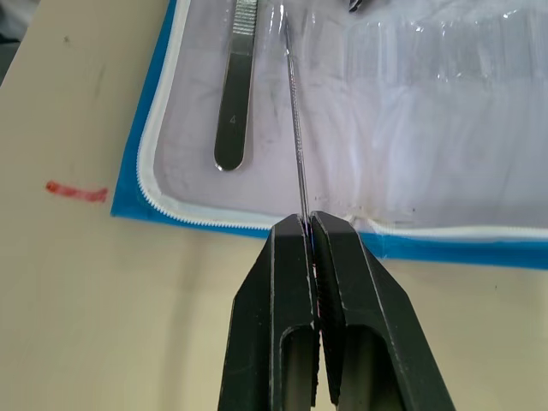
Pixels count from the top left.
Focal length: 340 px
For this image, determine the depth of the surface at (94, 98). (Unit: cm) Answer in JSON.
=> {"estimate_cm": 14}
Depth of the surface at (502, 51) from the viewer, in cm? Answer in JSON.
=> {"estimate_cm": 15}
Report the point-to-point distance between the surface at (420, 196) and the surface at (94, 98). (Unit: cm) Answer in JSON.
=> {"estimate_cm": 14}
If you stretched a string from the surface at (203, 207) straight to the surface at (482, 235), how long would it be, in cm? Answer in JSON.
=> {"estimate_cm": 11}
If I'm looking through this camera, how far away is the surface at (482, 235), in cm? Answer in JSON.
=> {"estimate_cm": 13}
